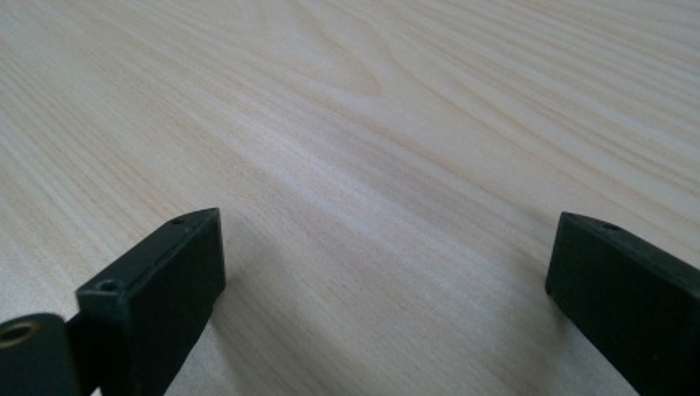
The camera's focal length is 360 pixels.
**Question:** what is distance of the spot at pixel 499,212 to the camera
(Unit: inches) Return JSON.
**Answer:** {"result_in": 4.3}

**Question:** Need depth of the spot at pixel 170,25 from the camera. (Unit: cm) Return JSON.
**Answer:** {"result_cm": 15.0}

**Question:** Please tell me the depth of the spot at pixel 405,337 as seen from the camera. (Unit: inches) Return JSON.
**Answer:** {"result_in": 3.7}

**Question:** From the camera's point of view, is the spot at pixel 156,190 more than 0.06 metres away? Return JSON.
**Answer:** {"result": true}

